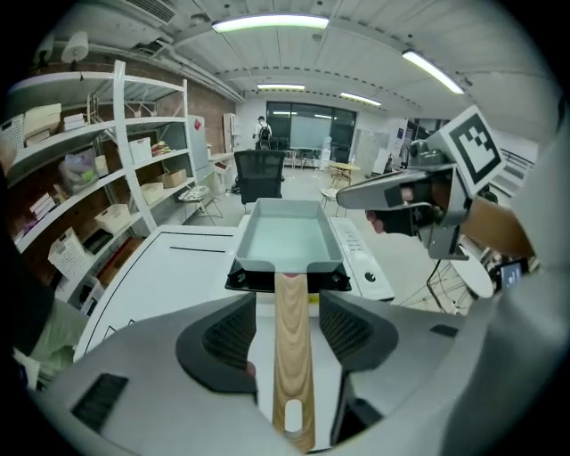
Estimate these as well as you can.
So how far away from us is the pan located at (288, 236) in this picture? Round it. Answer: around 0.3 m
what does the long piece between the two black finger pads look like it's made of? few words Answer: Wood, with visible grain
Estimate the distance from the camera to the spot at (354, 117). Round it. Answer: around 4.1 m
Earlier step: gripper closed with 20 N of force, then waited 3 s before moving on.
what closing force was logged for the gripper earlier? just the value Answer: 20 N
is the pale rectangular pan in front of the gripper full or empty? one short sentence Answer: The pan is empty.
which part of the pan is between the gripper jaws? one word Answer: Handle
